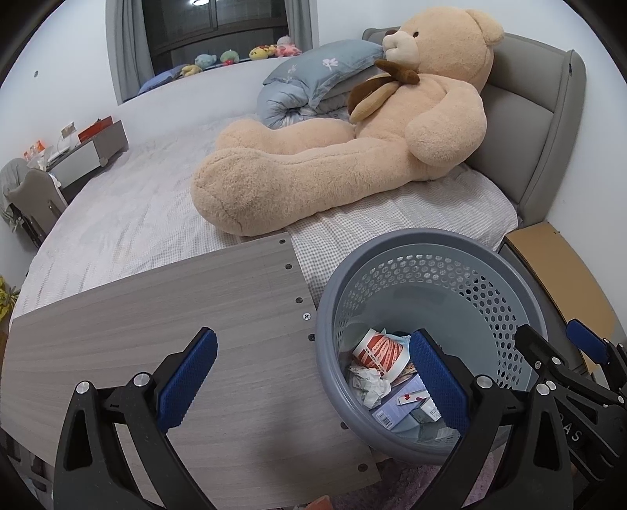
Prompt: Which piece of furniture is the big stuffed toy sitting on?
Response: Bed

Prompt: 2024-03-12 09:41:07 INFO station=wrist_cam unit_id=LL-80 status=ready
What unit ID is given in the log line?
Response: The unit ID in the log line is LL-80.

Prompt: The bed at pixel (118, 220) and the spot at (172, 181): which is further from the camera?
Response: the spot at (172, 181)

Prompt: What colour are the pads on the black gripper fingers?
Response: Dark blue

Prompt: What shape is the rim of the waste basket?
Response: Round

